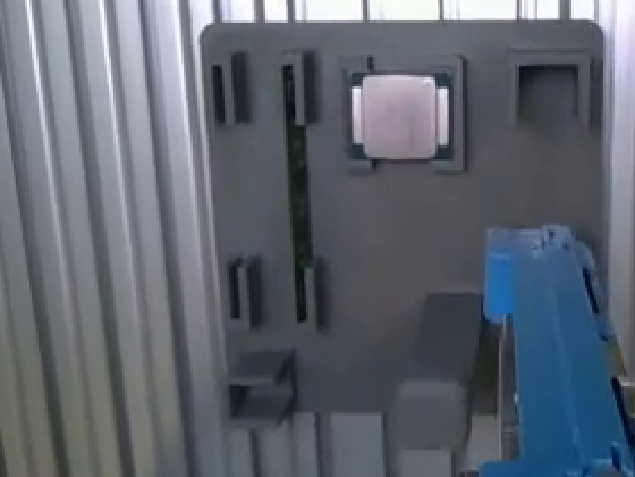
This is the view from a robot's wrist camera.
Tell me how far into the scene point <334, 412> sits, measured from the camera. Maybe 50.7cm.
Give the depth of point <109, 210> relative to the camera. About 51.3cm from the camera.
How far are point <334, 412> and point <223, 325> from each other? It's about 7.8cm.
Next, the distance between point <109, 210> and point <606, 112>. 27.2cm
Point <100, 39> is how far from point <280, 216>? It's about 13.4cm.
Check: point <100, 39> nearer than 26cm to camera? Return a boolean. False
So is point <513, 153> further from the camera than 30cm, would you say? Return a boolean. True
